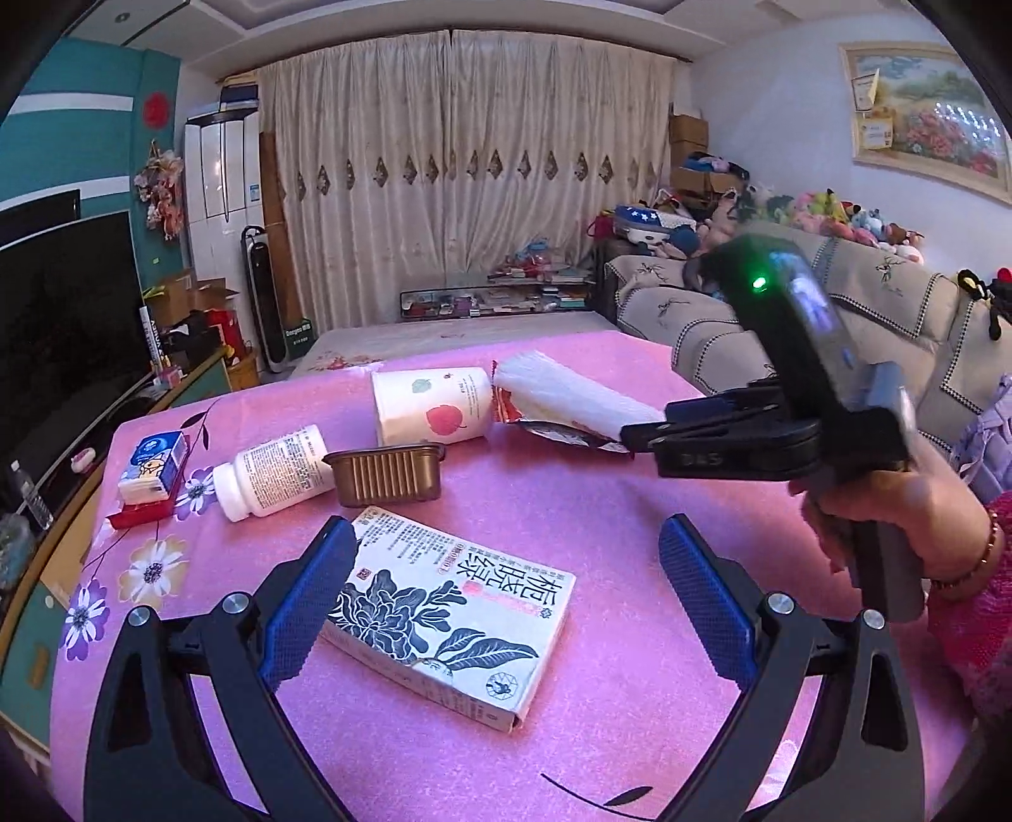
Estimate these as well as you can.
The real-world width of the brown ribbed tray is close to thirty-one millimetres.
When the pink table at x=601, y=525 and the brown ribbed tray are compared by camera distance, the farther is the pink table.
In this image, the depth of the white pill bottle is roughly two hundred fourteen millimetres.
